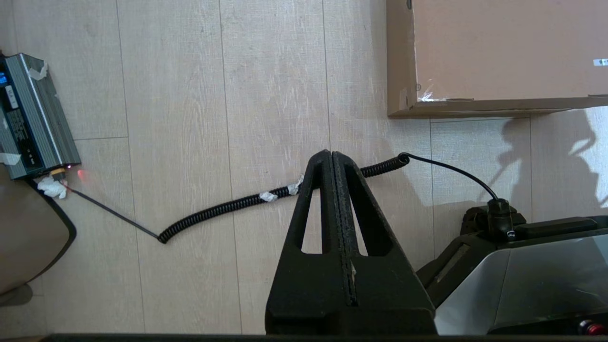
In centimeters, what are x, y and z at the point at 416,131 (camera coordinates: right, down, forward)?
(22.3, -8.5, 60.8)

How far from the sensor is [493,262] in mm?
379

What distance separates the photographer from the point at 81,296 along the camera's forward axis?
2.182ft

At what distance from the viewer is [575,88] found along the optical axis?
0.460 metres

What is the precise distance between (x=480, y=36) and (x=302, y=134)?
0.336 m

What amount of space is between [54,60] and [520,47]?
83.2 cm

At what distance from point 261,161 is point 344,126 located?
0.181 m

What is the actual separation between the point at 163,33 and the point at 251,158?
0.297 m

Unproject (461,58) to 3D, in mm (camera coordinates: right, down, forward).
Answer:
(235, -173, 456)

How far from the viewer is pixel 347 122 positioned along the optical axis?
0.612 m

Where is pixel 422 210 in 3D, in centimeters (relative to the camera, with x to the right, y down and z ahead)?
(24.0, 7.2, 62.0)

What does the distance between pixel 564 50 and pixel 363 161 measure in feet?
1.164

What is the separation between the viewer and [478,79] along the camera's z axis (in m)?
0.455

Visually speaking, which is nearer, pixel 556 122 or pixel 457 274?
pixel 457 274

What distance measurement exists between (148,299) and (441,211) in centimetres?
64.5

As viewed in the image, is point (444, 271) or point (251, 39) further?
point (251, 39)

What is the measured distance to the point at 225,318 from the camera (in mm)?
658

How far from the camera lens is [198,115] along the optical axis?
61.8cm

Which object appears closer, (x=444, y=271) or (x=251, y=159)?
(x=444, y=271)

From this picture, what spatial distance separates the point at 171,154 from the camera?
0.631 metres

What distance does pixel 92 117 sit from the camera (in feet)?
2.031
